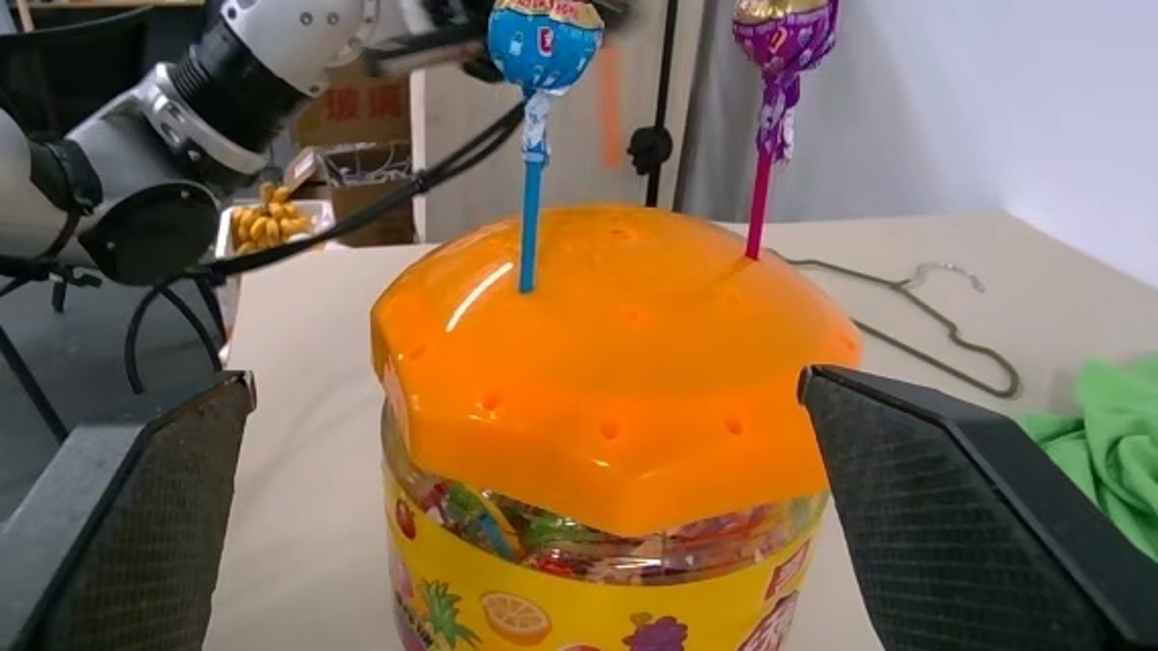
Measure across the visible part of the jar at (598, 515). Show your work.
Real size ~ 12.6 cm
Edge pixels: (387, 515), (821, 515)
Size in the image = 821 - 387 = 434 px
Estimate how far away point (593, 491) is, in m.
0.187
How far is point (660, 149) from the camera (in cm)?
114.5
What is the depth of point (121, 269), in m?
0.373
